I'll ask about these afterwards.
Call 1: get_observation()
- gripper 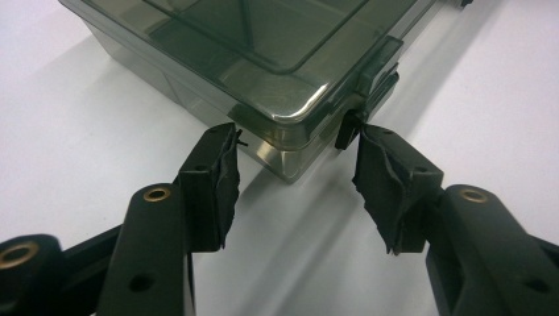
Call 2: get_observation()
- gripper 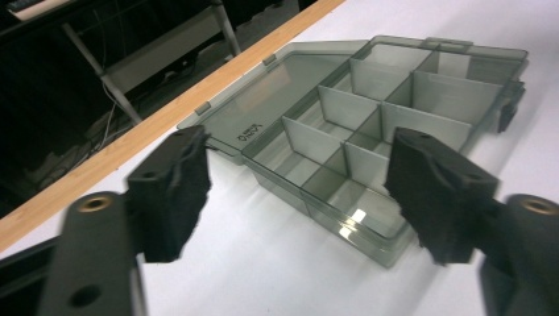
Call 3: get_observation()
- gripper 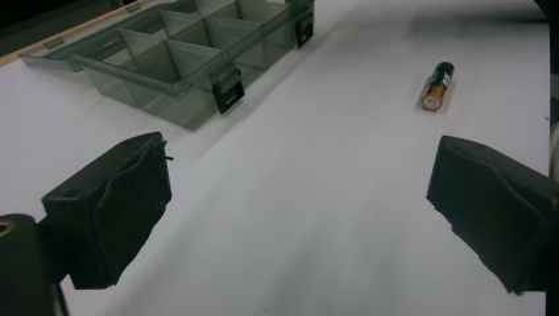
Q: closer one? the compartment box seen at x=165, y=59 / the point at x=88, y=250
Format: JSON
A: {"result": "point at x=88, y=250"}
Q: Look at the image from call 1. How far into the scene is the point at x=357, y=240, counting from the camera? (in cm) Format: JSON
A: {"result_cm": 10.3}
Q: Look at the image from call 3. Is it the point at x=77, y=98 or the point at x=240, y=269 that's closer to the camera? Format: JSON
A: {"result": "point at x=240, y=269"}
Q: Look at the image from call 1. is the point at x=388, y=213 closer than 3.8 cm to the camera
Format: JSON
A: {"result": false}
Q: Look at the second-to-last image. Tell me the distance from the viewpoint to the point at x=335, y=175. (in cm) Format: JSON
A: {"result_cm": 21.1}
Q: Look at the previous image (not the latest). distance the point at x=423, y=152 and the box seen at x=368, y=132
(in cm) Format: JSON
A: {"result_cm": 13.8}
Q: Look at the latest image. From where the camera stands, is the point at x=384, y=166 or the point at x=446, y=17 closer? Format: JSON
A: {"result": "point at x=384, y=166"}
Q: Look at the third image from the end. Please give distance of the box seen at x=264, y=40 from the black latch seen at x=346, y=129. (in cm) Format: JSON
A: {"result_cm": 4.0}
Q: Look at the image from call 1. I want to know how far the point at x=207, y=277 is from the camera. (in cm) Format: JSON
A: {"result_cm": 9.9}
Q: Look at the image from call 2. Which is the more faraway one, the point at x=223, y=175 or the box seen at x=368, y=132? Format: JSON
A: {"result": "point at x=223, y=175"}
